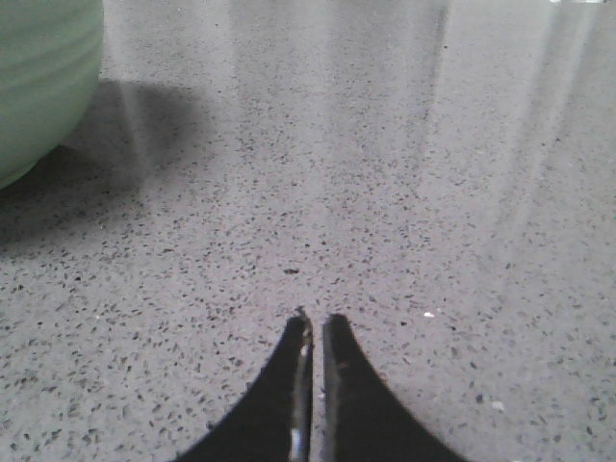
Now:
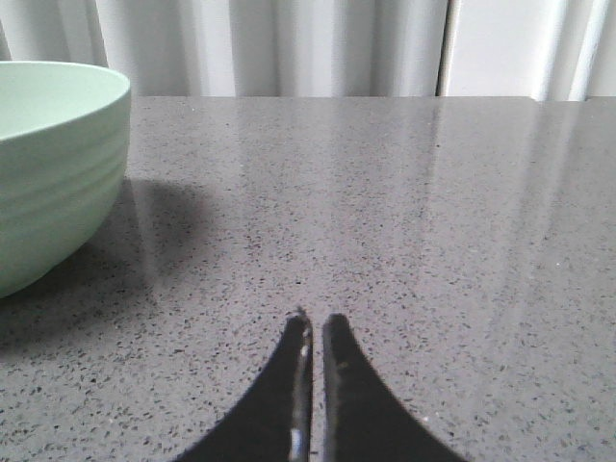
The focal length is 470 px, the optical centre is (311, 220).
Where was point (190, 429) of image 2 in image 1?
[181, 325]
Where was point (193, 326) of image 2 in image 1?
[183, 227]
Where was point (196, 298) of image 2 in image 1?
[186, 200]
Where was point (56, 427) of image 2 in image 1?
[39, 324]
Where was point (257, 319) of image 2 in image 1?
[251, 220]
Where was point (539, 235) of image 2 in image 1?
[551, 136]
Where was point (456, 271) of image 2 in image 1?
[462, 173]
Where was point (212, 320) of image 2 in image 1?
[203, 220]
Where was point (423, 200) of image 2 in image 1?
[429, 102]
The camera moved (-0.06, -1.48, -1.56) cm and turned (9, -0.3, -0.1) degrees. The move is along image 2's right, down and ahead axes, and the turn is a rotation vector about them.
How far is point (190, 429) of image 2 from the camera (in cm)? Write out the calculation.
In image 1: (181, 325)
Lens distortion: small
Corrected for the turn = (181, 325) rotated by (-9, 0.3, 0.1) degrees = (177, 406)
Disparity in y = 406 - 429 = -23 px
Pixels from centre = 406 - 220 = 186 px
Depth = (focal length * move down - pixels from centre * move ahead) / disparity = (470 * (-1.48) - 186 * (-1.56)) / (-23) = (-695.6 - (-290.16)) / (-23) = -405.44 / (-23) = 17.6 cm
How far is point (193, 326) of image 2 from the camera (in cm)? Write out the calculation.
In image 1: (183, 227)
Lens distortion: small
Corrected for the turn = (183, 227) rotated by (-9, 0.3, 0.1) degrees = (184, 301)
Disparity in y = 301 - 326 = -25 px
Pixels from centre = 301 - 220 = 81 px
Depth = (focal length * move down - pixels from centre * move ahead) / disparity = (470 * (-1.48) - 81 * (-1.56)) / (-25) = (-695.6 - (-126.36)) / (-25) = -569.24 / (-25) = 22.8 cm
